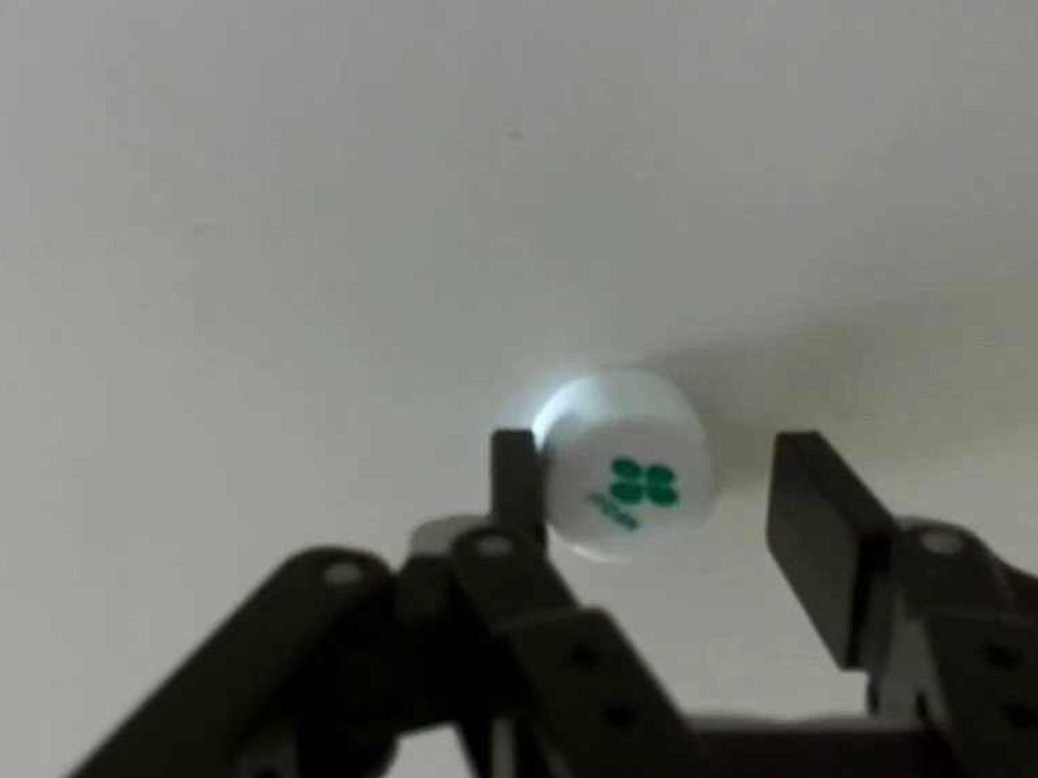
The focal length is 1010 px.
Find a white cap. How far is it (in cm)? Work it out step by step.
Pixel: (617, 426)
Edge pixels: (611, 373), (640, 553)
Span in the image = √((640 − 611)² + (553 − 373)²) = 182 px
Real span ≈ 3.1 cm
Depth = focal length × real span / span in the image = 1010 × 3.1 / 182 = 17.2 cm
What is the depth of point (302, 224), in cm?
15.8
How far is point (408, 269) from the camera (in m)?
0.163
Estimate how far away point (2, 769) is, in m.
0.204
